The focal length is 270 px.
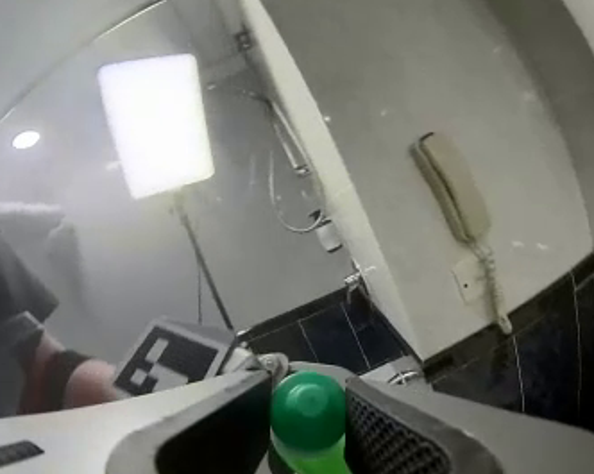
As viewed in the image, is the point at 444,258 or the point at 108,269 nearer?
the point at 444,258

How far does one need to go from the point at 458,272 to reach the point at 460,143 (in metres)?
0.27

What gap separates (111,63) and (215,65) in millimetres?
508

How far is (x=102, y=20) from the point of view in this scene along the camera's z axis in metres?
0.53

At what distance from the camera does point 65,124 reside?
1.09 meters

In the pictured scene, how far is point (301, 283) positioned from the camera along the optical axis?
1238mm

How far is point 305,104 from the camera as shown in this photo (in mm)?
568

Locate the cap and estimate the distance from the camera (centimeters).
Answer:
(308,414), 8.3 centimeters

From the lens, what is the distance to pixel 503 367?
0.52 metres

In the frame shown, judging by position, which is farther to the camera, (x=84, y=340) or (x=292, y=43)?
(x=84, y=340)

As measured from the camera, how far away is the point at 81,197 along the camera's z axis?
1251mm

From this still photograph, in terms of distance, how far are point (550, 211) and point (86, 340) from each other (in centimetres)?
210.7

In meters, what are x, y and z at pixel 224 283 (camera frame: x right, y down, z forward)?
(-0.338, 0.217, 1.226)

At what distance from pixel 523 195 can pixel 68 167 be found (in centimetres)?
195.3

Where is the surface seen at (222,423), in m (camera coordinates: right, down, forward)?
(-0.024, 0.058, 0.073)

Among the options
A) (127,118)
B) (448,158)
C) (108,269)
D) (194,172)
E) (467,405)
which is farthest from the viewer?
(108,269)

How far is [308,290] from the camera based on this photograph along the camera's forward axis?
4.086 feet

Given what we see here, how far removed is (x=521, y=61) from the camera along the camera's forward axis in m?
0.47
